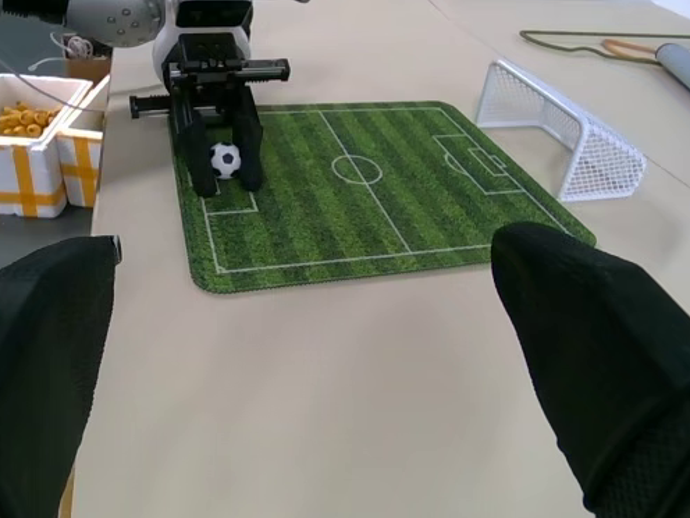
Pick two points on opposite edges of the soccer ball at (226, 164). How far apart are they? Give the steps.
Actual size ≈ 2.1 cm
Endpoints: (226, 144), (226, 178)
Apparent size = 178 − 144 = 34 px
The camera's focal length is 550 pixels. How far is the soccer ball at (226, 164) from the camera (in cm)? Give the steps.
Depth = focal length × actual size ÷ apparent size = 550 × 2.1 ÷ 34 = 34.0 cm
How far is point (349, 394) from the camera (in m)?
0.219
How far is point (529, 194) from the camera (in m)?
0.351
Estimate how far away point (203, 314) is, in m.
0.249
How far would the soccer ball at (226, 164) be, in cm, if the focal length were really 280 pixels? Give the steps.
Depth = focal length × actual size ÷ apparent size = 280 × 2.1 ÷ 34 = 17.3 cm
